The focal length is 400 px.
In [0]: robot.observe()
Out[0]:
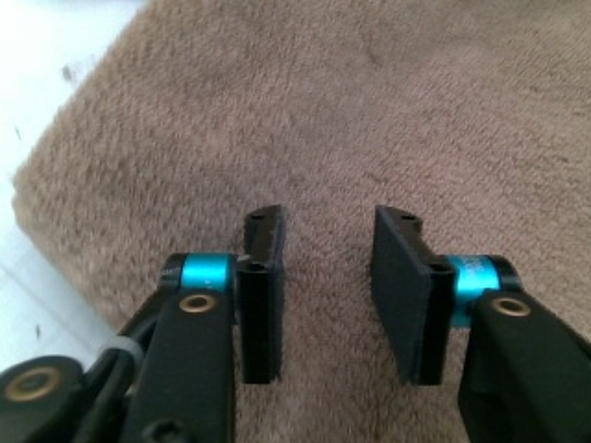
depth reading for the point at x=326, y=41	0.13 meters
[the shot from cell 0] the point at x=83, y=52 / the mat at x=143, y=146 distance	0.07 meters
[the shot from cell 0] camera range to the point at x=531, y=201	0.12 meters
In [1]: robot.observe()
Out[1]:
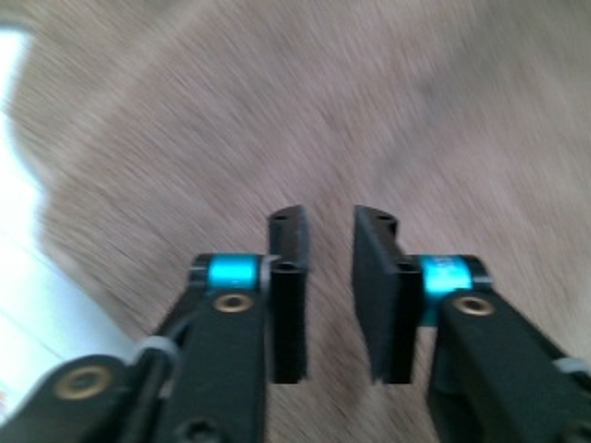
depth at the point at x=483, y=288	0.07 meters
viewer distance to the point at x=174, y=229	0.12 meters
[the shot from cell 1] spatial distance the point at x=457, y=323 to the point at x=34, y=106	0.18 meters
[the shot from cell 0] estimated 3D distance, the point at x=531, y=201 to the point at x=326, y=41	0.08 meters
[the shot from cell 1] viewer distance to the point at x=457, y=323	0.06 meters
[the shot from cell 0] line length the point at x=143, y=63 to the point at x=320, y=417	0.10 meters
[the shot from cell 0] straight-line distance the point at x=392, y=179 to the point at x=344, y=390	0.06 meters
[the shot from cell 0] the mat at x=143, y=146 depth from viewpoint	0.10 meters
